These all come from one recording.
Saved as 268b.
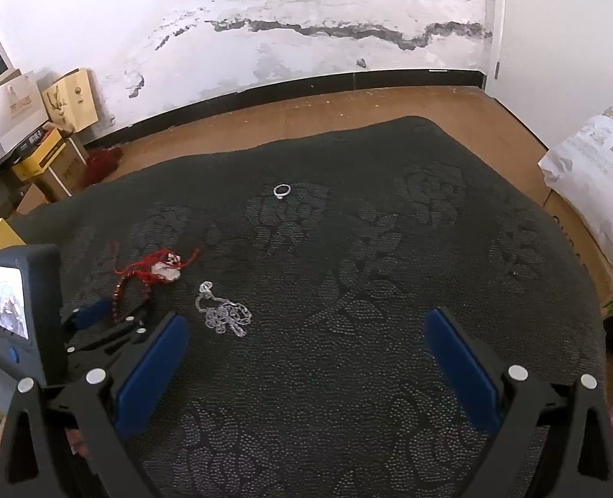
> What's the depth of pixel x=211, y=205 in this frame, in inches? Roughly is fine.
approx. 13 in
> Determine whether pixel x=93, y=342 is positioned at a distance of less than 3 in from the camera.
no
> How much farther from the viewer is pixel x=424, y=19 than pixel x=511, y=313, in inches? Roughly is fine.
approx. 33 in
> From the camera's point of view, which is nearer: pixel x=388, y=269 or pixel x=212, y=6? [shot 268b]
pixel x=388, y=269
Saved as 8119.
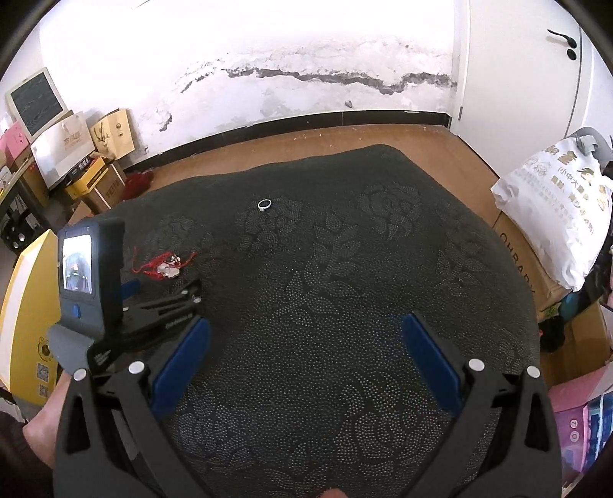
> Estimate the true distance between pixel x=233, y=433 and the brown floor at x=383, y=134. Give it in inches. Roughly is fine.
approx. 61 in
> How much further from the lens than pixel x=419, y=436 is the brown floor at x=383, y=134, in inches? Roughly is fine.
approx. 46 in
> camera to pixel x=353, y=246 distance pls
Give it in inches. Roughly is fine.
approx. 10 in
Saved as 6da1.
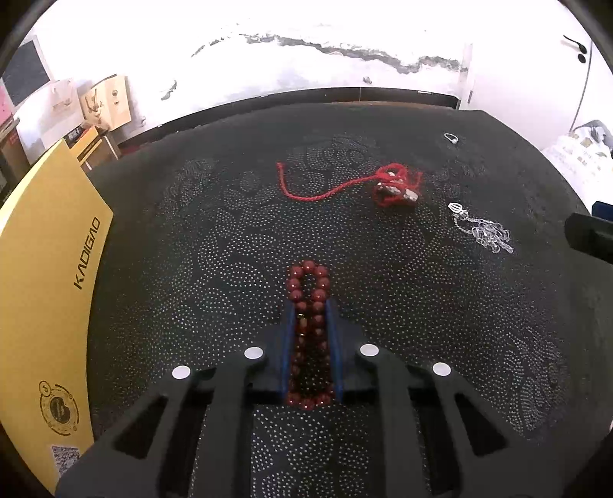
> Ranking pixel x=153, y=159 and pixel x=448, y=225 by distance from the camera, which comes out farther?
pixel x=153, y=159
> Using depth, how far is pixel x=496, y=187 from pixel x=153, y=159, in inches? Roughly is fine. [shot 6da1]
approx. 16 in
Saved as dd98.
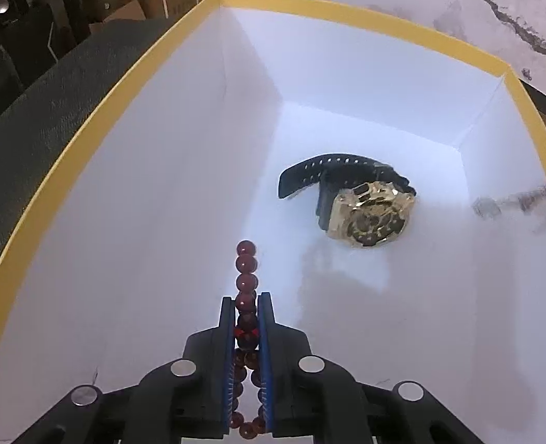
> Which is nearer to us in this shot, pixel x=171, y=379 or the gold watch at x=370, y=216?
pixel x=171, y=379
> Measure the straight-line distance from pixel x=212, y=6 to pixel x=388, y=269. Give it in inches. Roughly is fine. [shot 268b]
approx. 57 in
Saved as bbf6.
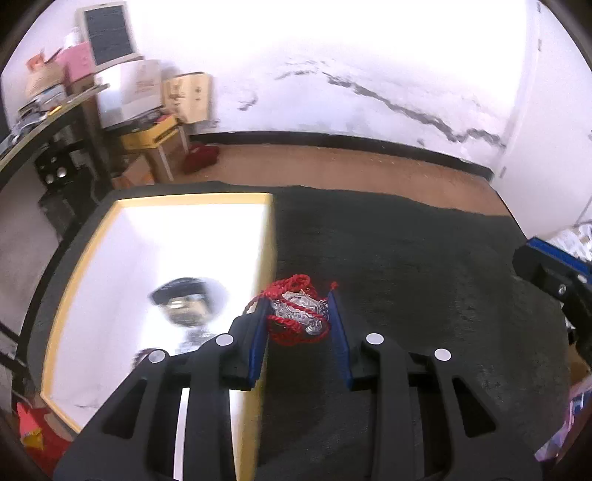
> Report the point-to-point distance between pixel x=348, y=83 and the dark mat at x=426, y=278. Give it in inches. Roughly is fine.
approx. 52 in
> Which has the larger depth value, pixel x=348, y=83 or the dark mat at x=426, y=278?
pixel x=348, y=83
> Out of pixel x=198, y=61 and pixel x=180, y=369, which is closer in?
pixel x=180, y=369
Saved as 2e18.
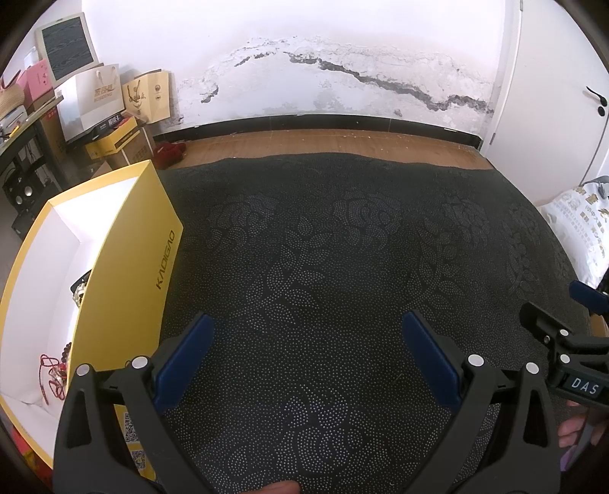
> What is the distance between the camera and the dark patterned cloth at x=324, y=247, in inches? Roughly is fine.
approx. 10 in
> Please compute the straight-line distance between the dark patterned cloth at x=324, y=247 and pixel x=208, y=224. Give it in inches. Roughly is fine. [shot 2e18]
approx. 6 in
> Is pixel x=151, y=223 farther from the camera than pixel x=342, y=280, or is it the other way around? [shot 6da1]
pixel x=151, y=223
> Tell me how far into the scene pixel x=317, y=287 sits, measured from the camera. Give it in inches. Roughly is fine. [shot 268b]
approx. 10 in
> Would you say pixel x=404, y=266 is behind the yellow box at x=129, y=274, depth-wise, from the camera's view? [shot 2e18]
yes
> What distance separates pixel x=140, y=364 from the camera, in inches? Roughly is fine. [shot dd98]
approx. 6 in
